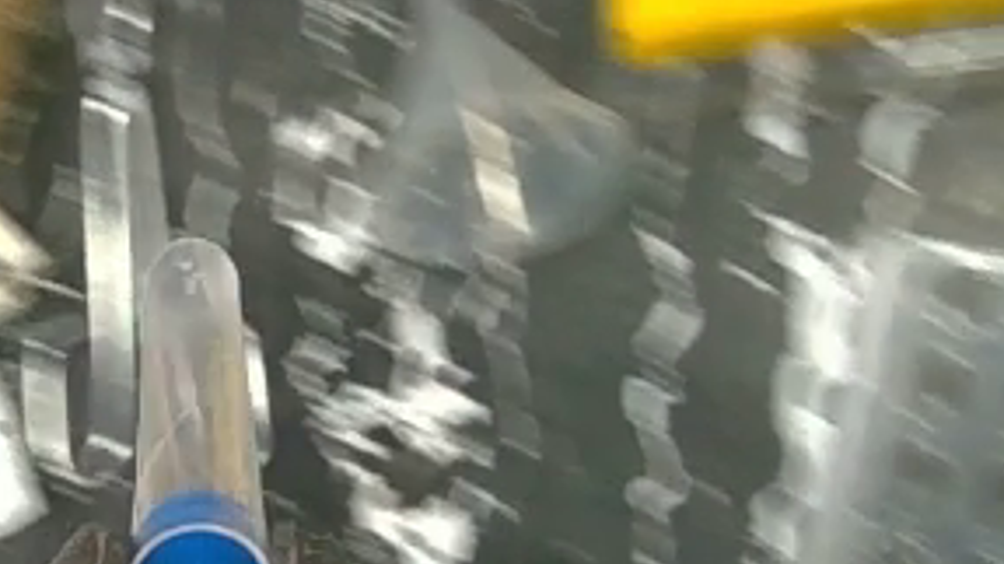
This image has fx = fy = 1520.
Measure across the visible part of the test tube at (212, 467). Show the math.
True size ≈ 1.2 cm
Opposite edges: (138, 467), (257, 467)
Size in the image = 257 − 138 = 119 px
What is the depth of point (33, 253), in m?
0.471
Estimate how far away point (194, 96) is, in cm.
45.7
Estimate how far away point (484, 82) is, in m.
0.405
